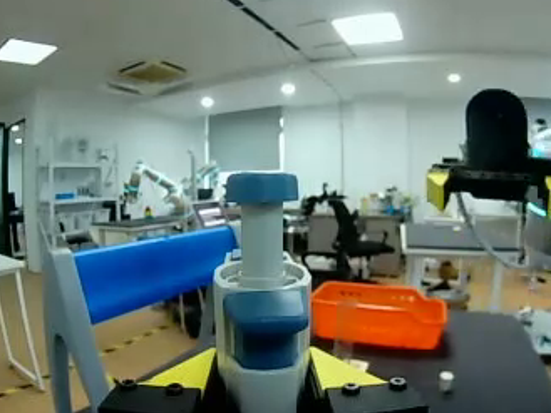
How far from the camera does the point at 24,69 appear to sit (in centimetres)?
323.8

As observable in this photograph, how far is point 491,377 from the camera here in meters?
0.49

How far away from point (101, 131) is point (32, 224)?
5.609 ft

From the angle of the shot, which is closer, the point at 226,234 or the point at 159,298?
the point at 159,298

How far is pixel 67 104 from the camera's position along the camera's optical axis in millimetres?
4287

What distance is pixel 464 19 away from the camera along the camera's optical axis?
8.633 ft

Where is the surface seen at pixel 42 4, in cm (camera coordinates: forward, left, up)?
(206.1, 184.1, 166.4)

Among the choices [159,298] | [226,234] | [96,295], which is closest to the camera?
[96,295]

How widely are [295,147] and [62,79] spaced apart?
12.384 feet

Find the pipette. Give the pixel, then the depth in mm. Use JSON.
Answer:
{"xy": [260, 387], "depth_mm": 88}

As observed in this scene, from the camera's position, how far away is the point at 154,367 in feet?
6.40

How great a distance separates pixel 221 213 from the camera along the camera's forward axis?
270.1 centimetres

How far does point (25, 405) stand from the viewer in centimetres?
129.2

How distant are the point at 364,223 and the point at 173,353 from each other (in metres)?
2.63

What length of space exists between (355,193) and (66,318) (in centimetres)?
541.1

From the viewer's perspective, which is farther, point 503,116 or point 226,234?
point 226,234

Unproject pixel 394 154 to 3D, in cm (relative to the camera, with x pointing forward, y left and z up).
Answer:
(513.5, -179.5, 78.9)

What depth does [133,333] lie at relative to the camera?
242.5 cm
